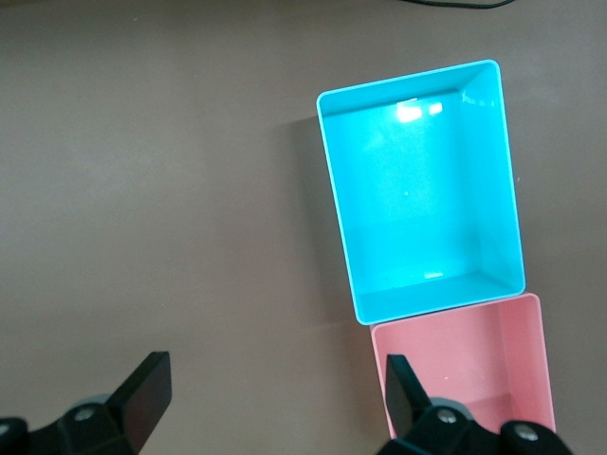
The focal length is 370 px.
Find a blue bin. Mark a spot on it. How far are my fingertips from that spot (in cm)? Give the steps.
Where the fingertips would meet: at (281, 362), depth ≈ 16.4 cm
Blue bin: at (415, 142), depth ≈ 58.0 cm
Forward = object depth − fingertip depth = 58.0 − 16.4 = 41.6 cm
Right of the fingertips ≈ 18.5 cm
Down from the fingertips ≈ -19.7 cm
Distance = √(forward² + right² + down²) = √(41.6² + 18.5² + (-19.7)²) = 49.6 cm
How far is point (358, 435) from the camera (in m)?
0.641
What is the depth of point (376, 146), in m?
0.581
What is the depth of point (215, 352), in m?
0.621
